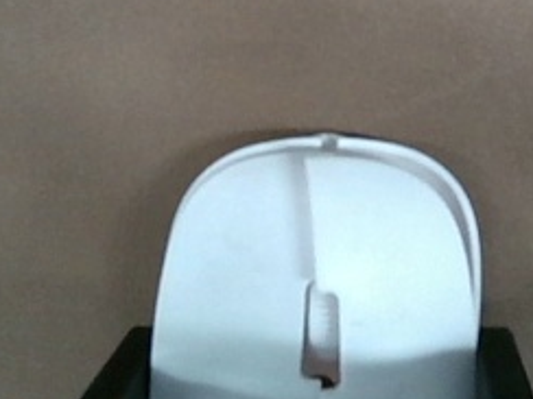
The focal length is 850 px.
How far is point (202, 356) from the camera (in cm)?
14.1
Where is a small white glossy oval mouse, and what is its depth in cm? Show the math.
Position in the image: (313, 395)
Endpoints: (151, 368), (477, 368)
Apparent size = 477 - 151 = 326 px
True size ≈ 5.5 cm
Depth = focal length × true size / apparent size = 850 × 5.5 / 326 = 14.3 cm
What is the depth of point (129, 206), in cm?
15.2
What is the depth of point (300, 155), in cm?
14.1
